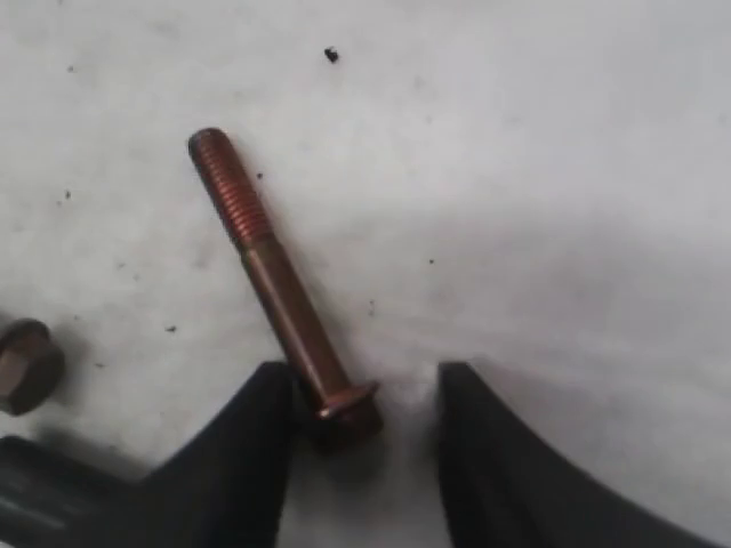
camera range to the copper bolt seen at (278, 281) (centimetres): 11
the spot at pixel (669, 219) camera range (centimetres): 13
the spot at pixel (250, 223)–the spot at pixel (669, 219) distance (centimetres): 10
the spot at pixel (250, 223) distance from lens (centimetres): 12
